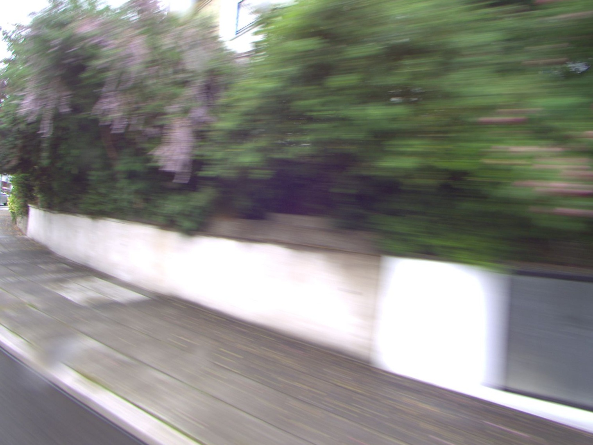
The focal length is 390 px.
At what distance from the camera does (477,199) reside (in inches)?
141

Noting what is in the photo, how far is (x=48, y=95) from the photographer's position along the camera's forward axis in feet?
18.2

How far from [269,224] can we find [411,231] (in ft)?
6.61

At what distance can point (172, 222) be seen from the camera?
635 cm

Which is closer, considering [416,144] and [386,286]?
[416,144]

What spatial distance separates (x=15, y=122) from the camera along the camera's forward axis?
728 centimetres

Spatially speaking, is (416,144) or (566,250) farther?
(566,250)

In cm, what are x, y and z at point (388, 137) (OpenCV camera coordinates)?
(90, -79, 384)

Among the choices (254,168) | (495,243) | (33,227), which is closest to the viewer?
(495,243)

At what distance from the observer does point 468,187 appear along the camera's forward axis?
409 centimetres

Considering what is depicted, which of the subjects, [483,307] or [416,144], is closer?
[416,144]

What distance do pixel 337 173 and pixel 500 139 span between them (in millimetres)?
1540

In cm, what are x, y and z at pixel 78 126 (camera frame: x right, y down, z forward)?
(-409, -173, 708)

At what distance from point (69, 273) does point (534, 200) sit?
730 cm

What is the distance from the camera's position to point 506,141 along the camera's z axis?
3.34 meters

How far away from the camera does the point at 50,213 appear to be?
933cm

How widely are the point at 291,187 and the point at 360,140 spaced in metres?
2.16

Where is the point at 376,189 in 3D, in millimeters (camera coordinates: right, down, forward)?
(937, -368, 4618)

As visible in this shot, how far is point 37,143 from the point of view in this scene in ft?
24.0

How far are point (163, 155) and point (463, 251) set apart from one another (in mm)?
3792

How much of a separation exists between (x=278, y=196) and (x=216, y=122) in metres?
1.27

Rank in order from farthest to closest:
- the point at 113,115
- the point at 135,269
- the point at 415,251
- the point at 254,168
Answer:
the point at 135,269
the point at 113,115
the point at 254,168
the point at 415,251

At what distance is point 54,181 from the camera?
8.68 m
